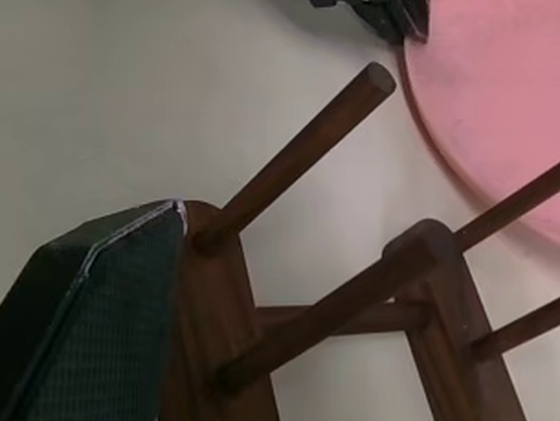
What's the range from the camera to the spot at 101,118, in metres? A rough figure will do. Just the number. 0.23
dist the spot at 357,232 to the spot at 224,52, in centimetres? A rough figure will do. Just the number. 8
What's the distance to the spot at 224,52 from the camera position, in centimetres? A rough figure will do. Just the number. 27
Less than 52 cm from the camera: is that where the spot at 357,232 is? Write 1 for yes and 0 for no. 1
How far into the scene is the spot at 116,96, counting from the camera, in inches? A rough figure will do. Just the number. 9
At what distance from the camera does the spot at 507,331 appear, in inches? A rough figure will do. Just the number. 9
